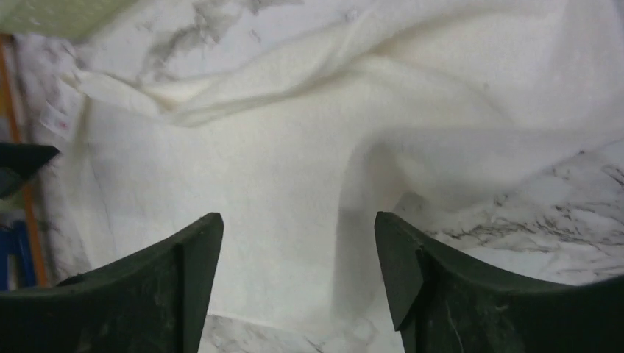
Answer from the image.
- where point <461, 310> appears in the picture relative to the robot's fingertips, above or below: below
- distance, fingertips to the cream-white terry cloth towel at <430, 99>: 0.118 meters
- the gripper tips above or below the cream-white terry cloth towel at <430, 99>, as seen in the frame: below
